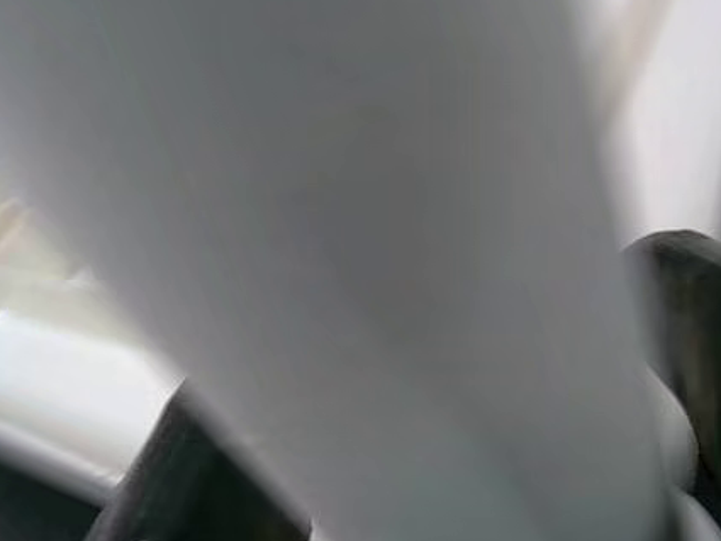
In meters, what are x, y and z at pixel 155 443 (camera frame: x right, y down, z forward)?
(-0.021, 0.017, 0.072)

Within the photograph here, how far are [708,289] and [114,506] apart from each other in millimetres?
65

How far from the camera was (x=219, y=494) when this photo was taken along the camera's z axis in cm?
6.7

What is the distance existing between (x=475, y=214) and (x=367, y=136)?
1.2cm

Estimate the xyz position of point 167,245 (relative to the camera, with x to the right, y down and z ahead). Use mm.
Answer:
(-17, -2, 62)

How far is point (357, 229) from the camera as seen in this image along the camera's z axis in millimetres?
57

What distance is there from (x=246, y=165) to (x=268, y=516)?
0.115ft

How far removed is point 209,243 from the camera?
6.1 cm

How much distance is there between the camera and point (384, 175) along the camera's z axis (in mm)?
55

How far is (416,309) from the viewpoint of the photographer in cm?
6.1

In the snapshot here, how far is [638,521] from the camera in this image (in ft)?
0.222

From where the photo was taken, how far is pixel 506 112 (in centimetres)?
5.6

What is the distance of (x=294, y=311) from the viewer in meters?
0.062

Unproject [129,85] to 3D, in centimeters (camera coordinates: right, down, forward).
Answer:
(-1.8, -1.4, 5.4)

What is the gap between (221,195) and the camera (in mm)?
58
